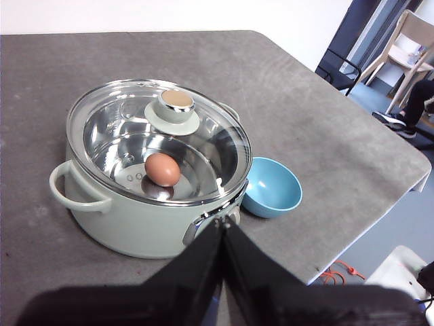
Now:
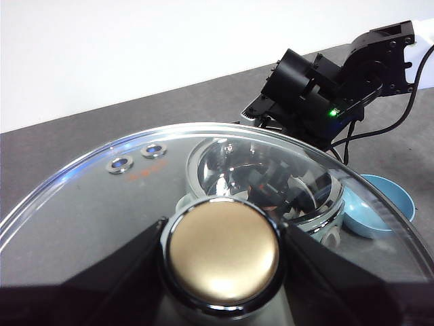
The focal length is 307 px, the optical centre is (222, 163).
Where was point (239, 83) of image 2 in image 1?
[140, 44]
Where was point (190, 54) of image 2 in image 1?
out of view
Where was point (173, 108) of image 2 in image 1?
[54, 55]
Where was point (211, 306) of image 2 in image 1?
moved
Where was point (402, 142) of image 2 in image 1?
[292, 132]
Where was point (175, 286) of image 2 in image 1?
moved
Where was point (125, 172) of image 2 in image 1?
out of view
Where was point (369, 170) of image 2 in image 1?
[264, 154]
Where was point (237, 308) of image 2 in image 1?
moved
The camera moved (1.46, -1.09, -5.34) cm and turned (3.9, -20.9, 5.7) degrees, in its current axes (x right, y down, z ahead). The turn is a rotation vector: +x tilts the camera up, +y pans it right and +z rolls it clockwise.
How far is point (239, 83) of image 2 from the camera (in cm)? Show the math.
In image 1: (140, 44)
Lens distortion: small
With the camera's turn undone = (140, 44) rotated by (-3.9, 20.9, -5.7) degrees = (245, 74)
Shift in y = 74 - 83 = -9 px, too small to triangulate
Depth by eye ≈ 93.4 cm
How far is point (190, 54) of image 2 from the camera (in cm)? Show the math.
In image 1: out of view, so can't triangulate
Depth by eye ≈ 89.5 cm
